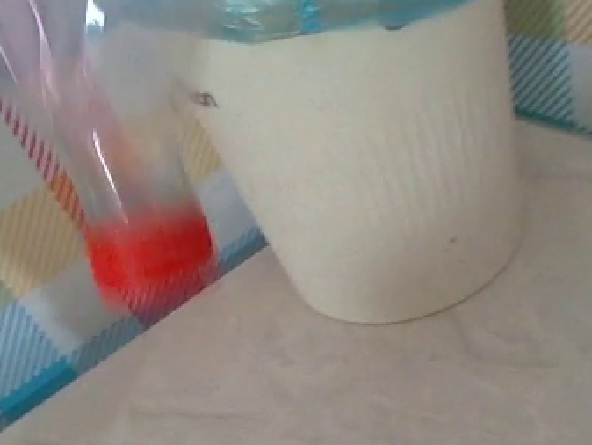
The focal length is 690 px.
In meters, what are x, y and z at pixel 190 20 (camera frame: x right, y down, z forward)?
(-0.063, -0.120, 0.422)

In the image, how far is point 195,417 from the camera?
0.567m

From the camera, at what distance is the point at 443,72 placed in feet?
1.484

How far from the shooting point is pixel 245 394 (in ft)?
1.868

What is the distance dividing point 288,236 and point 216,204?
223mm

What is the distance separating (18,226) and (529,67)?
1.784ft

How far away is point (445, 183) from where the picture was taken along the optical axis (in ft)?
1.639

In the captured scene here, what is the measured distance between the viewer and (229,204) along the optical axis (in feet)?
2.519

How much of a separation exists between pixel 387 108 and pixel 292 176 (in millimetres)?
84

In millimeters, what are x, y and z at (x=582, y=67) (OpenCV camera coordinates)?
(275, -147, 691)

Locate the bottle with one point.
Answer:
[74,58]

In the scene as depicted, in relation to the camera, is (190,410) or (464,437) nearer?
(464,437)

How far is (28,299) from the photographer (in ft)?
2.228

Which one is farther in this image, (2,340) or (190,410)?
(2,340)

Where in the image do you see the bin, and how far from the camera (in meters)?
(364, 164), 0.475 meters

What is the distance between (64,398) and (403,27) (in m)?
0.461

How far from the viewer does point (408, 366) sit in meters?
0.537

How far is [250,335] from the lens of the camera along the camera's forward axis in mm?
628

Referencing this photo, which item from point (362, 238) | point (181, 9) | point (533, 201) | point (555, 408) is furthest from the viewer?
point (533, 201)
